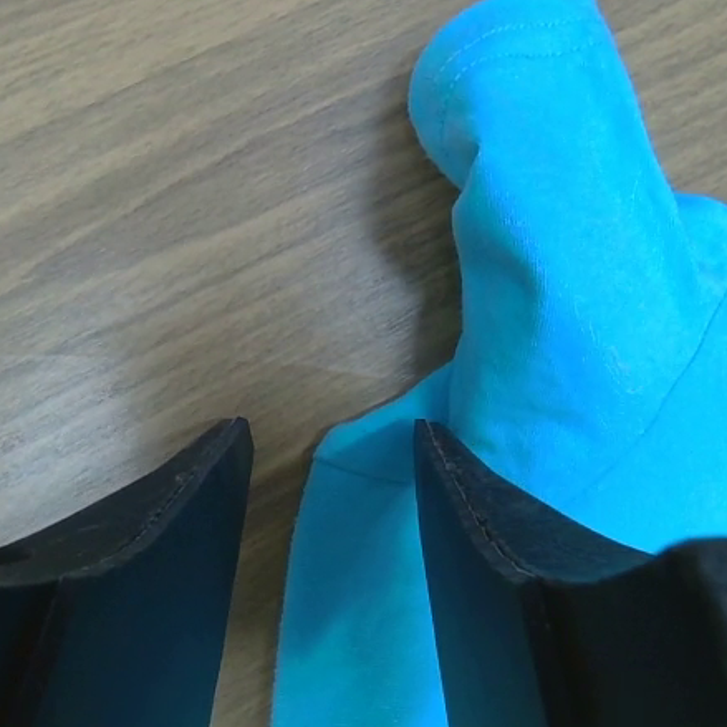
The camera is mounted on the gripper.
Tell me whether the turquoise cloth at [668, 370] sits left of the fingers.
no
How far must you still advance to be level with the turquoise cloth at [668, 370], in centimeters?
0.7 centimetres
